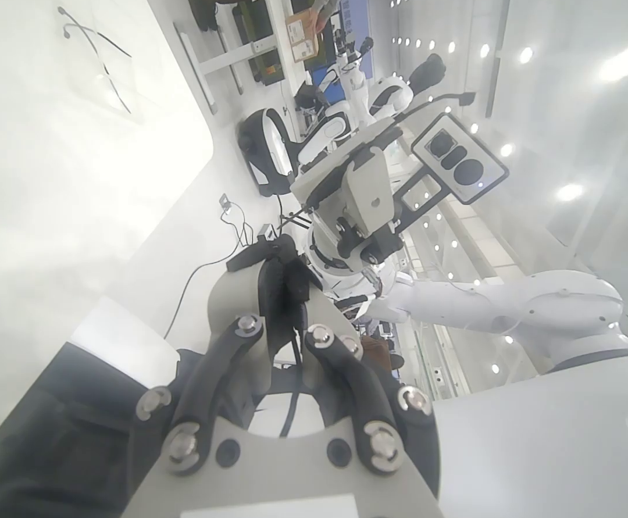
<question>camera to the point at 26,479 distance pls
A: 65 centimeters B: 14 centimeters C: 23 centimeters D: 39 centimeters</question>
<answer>D</answer>
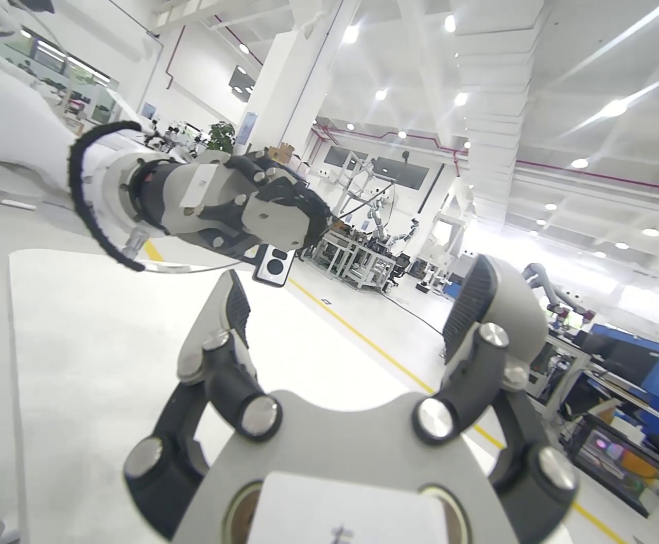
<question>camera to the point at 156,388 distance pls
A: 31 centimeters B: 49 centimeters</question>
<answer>A</answer>
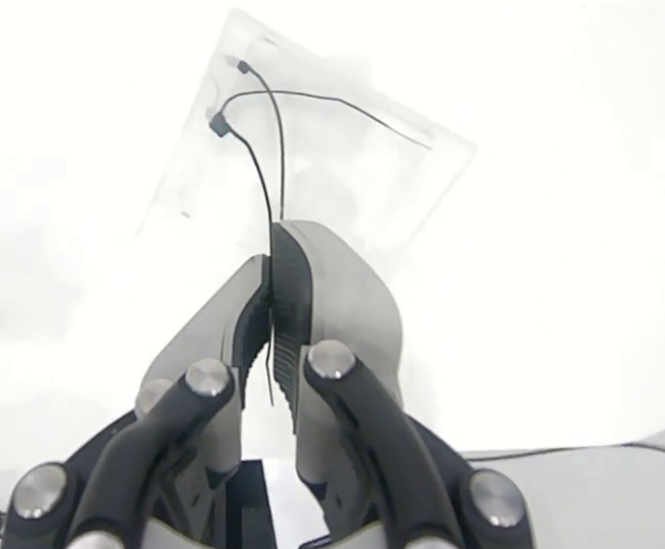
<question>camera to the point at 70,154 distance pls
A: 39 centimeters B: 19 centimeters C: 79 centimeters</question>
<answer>B</answer>
